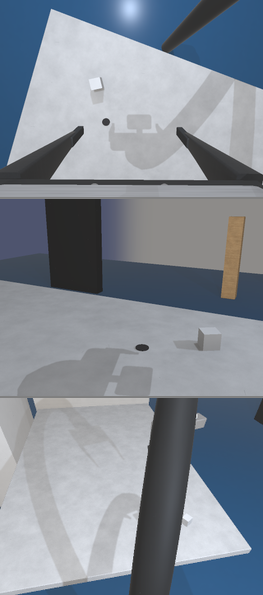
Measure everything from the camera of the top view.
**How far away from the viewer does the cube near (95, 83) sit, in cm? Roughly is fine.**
Depth: 37 centimeters.

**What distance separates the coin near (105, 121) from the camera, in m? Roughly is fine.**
Roughly 0.41 meters from the viewpoint.

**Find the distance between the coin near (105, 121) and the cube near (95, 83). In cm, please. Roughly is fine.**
Estimated: 12 centimeters.

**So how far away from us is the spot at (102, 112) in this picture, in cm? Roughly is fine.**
Close to 41 centimeters.

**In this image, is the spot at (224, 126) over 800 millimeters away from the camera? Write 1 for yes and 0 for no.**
0

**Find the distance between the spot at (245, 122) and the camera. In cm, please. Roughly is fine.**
42 centimeters, roughly.

